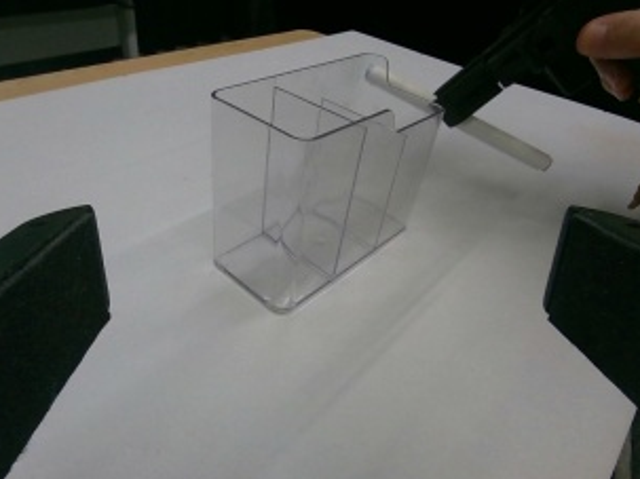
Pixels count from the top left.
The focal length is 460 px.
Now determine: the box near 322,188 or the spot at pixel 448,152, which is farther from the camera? spot at pixel 448,152
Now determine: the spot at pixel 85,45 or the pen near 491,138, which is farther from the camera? spot at pixel 85,45
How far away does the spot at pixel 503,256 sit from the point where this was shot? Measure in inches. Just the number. 12.4
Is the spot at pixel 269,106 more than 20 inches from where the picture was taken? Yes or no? No.
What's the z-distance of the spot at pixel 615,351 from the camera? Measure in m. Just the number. 0.079
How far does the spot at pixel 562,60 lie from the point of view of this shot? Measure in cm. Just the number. 26.9
